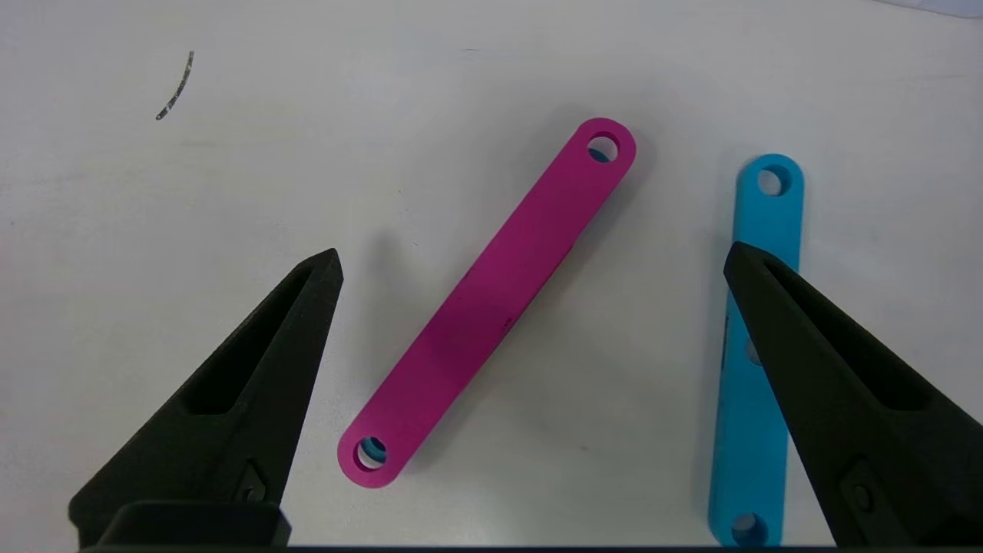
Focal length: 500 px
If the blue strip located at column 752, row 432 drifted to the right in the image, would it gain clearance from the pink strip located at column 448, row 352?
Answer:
yes
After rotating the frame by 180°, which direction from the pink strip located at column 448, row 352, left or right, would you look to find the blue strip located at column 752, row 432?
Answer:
left
